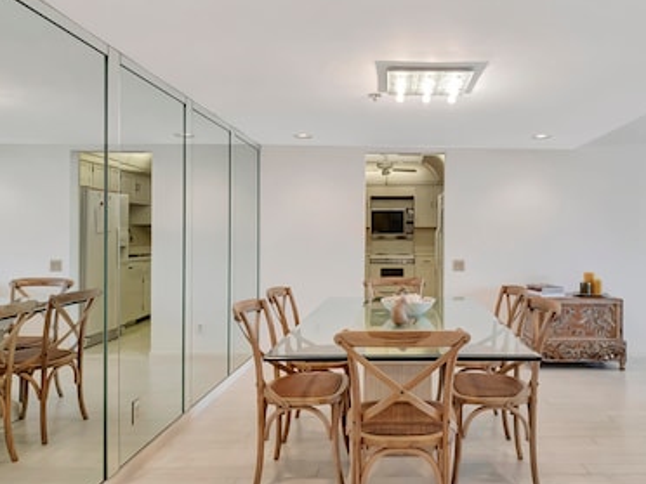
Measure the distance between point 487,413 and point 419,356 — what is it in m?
1.82

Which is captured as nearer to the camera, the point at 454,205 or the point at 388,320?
the point at 388,320

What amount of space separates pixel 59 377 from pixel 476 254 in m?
3.89

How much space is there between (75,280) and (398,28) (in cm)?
191

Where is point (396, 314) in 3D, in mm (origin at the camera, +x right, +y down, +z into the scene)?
(433, 416, 2844)

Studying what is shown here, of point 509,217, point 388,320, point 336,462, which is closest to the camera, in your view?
point 336,462

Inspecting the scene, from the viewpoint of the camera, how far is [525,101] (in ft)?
10.7

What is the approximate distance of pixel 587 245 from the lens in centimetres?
504

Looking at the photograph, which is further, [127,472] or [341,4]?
[127,472]

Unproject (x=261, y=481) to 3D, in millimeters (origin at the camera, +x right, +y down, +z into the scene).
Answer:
(-297, 1227, 2649)

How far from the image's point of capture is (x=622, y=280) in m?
4.96

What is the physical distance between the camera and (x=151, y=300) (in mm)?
3347

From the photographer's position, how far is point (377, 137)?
4819mm

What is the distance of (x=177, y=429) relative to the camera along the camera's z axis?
136 inches

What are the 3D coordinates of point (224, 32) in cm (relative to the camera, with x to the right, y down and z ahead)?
(-42, -94, 237)

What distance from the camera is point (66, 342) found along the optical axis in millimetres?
2687

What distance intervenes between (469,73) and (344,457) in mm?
2253

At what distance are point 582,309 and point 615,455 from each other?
2.11 m

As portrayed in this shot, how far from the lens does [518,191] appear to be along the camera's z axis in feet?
17.0

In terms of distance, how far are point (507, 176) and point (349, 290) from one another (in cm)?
210

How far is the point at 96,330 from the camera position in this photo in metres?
2.80

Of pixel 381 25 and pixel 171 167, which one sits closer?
pixel 381 25

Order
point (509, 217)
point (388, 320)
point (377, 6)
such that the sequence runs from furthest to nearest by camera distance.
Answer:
point (509, 217)
point (388, 320)
point (377, 6)
